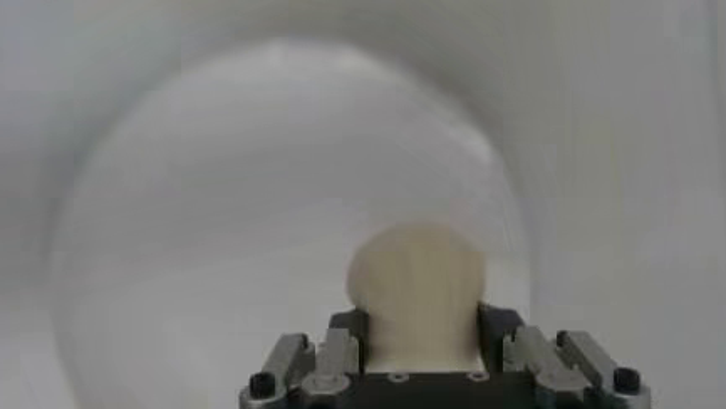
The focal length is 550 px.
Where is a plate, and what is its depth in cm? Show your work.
Pixel: (230, 228)
Endpoints: (63, 363), (471, 120)
Span in the image = √((471 − 63)² + (363 − 120)²) = 475 px
True span ≈ 30.4 cm
Depth = focal length × true span / span in the image = 550 × 30.4 / 475 = 35.2 cm
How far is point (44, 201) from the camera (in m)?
0.35
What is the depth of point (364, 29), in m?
0.41
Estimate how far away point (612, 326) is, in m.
0.45
